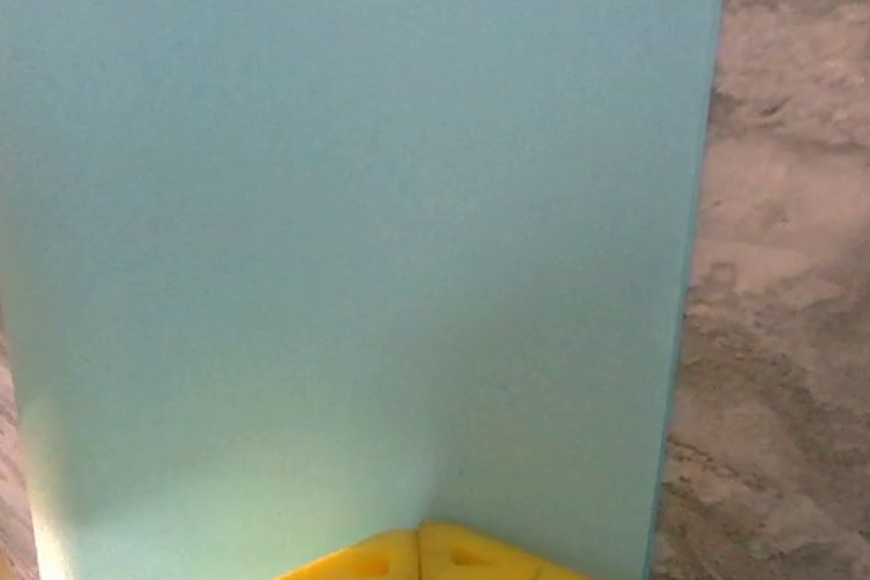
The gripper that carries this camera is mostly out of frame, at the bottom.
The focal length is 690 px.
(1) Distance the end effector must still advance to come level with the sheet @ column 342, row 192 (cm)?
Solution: 1.6 cm
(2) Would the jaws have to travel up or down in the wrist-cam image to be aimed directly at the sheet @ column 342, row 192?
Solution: Up
